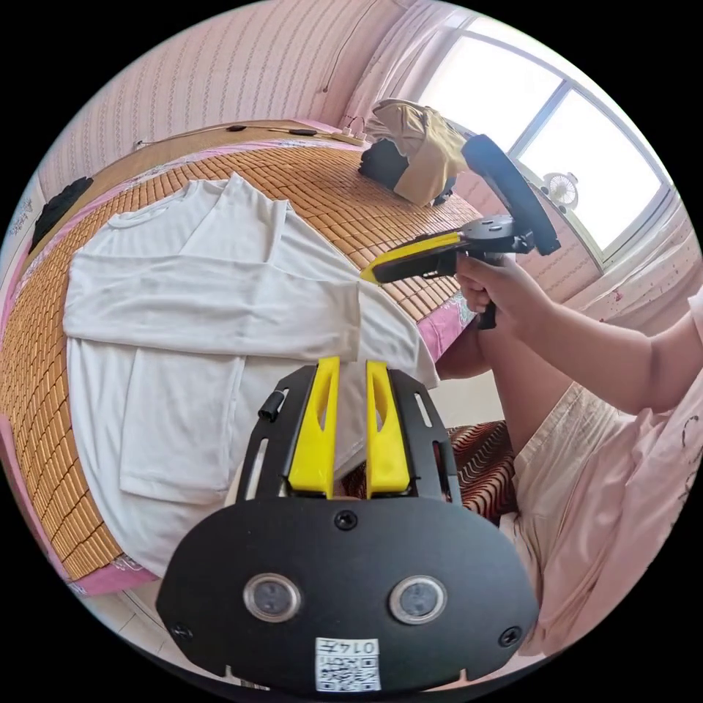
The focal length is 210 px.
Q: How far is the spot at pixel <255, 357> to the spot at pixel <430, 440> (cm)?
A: 20.6 centimetres
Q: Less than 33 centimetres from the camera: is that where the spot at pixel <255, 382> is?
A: Yes
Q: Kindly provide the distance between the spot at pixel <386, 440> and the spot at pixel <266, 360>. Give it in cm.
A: 18.7 centimetres
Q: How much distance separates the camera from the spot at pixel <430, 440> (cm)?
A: 7.4 centimetres
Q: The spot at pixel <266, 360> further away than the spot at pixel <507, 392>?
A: No
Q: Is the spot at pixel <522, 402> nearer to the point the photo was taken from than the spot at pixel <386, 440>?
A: No
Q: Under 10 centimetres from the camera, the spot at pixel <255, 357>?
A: No
